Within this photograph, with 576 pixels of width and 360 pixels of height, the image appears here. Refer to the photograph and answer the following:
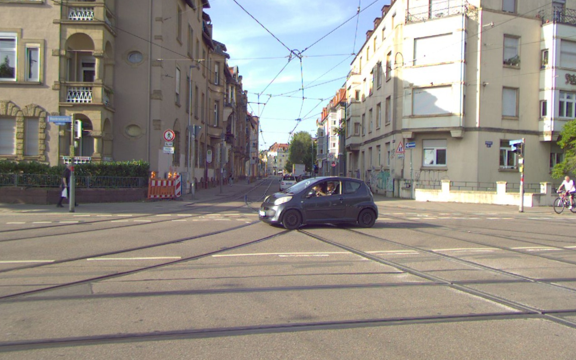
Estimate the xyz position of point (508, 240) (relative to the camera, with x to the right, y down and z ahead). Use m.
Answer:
(5.01, 1.33, 10.74)

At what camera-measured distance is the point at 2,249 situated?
722 centimetres

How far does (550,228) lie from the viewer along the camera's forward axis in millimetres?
13682

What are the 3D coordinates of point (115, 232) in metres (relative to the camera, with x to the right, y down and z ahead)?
(-3.77, 1.10, 9.47)

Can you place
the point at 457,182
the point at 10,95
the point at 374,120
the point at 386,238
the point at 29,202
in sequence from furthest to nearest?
the point at 374,120 > the point at 457,182 > the point at 10,95 > the point at 29,202 > the point at 386,238

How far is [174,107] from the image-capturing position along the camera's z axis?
2807 centimetres

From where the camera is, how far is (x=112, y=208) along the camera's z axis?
15215mm

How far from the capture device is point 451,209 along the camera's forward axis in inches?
778

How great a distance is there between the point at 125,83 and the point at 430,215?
16939 mm

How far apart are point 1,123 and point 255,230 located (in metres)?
17.8

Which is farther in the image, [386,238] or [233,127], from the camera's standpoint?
[233,127]

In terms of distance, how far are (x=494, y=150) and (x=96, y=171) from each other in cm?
2489

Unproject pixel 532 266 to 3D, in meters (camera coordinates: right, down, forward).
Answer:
(4.03, 1.38, 7.82)

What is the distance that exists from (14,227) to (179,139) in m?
20.4

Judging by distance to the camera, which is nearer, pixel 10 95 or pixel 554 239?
pixel 554 239

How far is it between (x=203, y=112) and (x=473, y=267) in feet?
113

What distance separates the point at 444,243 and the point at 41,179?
16.2 metres

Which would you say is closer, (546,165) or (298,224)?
(298,224)

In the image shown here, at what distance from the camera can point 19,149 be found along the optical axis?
21.4m

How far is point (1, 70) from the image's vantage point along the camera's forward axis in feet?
80.4

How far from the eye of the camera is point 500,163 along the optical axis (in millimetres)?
31122

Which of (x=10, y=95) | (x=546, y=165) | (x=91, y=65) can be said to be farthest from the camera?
(x=546, y=165)

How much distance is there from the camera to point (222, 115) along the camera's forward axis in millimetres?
50856
